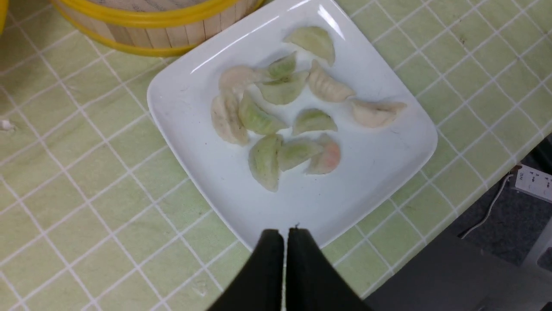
What's the 3D distance the point at (x=184, y=298) to the point at (x=374, y=153)? I need it in cm.
approx 23.8 cm

I'd like the distance from the camera to the point at (x=416, y=116). I need it in cm.
It's roughly 41.3 cm from the lens.

How far away does the point at (x=374, y=153) sit from the point where this was shot? I need it in cm.
The depth is 41.2 cm.

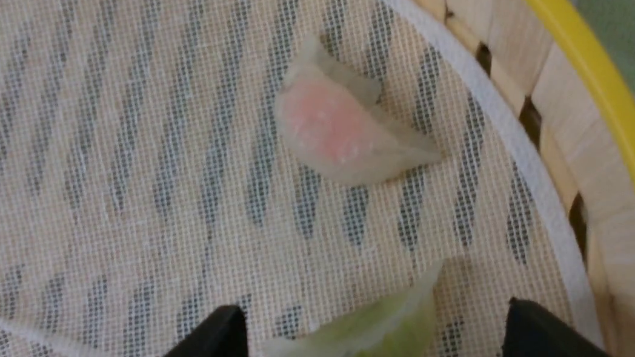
What's the 3D distance the point at (x=351, y=322) to the point at (x=240, y=276)? I need it in cm.
approx 3.1 cm

I'd like the distance from the camera to the point at (x=455, y=8). I need it in cm.
It's roughly 13.8 cm from the lens.

How far away does the point at (x=351, y=322) sit from the point where this was shot? I need it in cm.
The depth is 13.1 cm.

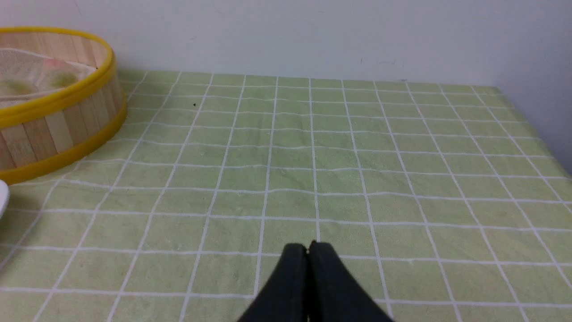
What's the 3D distance the point at (x=446, y=62) to the point at (x=125, y=158)? I need it in cm.
approx 45.4 cm

I'd like the distance from the camera to the point at (x=125, y=158). I need it in cm.
It's roughly 42.0 cm from the lens.

How far away does the point at (x=76, y=20) sit from the point where this was shot? I need it in cm.
The depth is 57.0 cm.

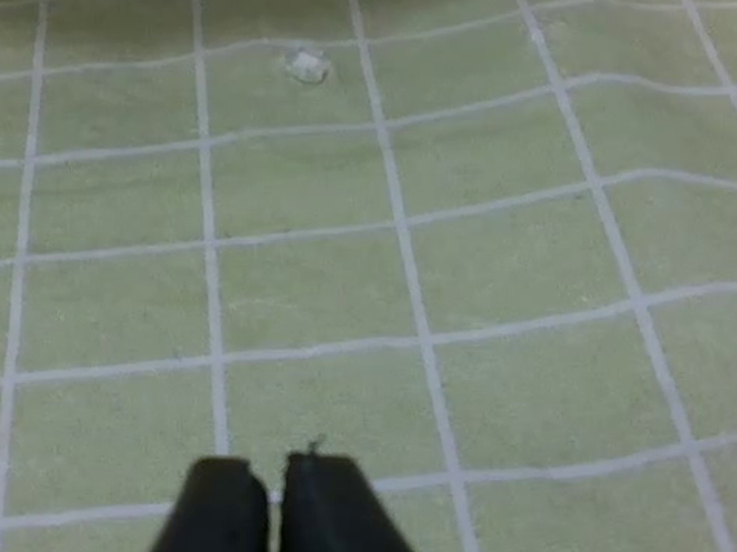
What's the 3D distance the point at (x=242, y=111) to the point at (x=517, y=319)? I need it in cm.
approx 10.5 cm

I'd like the distance from the camera to the point at (x=294, y=113). I need it in cm.
It's roughly 38.1 cm from the lens.

How far away does the point at (x=517, y=319) sit from the point where this was shot? I need it in cm.
The depth is 32.4 cm.

